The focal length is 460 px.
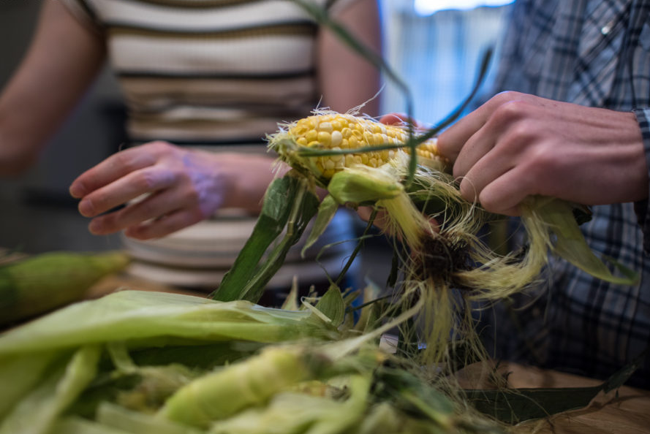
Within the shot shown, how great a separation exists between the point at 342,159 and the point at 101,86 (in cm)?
252

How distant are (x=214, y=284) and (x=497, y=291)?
0.66 metres

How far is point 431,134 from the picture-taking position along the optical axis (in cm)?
33

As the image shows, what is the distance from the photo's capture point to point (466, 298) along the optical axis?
1.42 feet

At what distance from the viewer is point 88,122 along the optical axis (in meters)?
2.54

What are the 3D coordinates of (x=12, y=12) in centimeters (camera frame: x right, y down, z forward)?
(-171, -112, 256)

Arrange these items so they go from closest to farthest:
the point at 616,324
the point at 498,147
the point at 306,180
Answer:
1. the point at 498,147
2. the point at 306,180
3. the point at 616,324

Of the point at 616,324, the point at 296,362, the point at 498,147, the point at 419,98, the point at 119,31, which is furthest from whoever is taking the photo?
the point at 419,98

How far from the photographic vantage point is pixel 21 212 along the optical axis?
2.74 m

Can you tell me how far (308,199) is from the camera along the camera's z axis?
0.49m

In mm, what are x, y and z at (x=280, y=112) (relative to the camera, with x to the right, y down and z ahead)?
(-93, -219, 963)

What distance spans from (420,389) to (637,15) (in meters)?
0.58

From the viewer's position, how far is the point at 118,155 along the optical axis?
0.58 metres

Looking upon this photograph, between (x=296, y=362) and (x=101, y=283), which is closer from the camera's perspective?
(x=296, y=362)

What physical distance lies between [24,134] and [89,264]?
1.51 ft

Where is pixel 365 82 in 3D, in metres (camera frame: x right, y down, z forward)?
(0.08, -0.25, 0.85)

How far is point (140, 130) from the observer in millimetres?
1025

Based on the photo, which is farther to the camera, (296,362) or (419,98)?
(419,98)

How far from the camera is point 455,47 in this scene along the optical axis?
7.34 ft

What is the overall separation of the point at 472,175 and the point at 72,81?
97cm

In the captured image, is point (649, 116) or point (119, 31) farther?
point (119, 31)

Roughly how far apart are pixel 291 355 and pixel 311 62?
0.75m

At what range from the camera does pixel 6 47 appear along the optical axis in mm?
2609
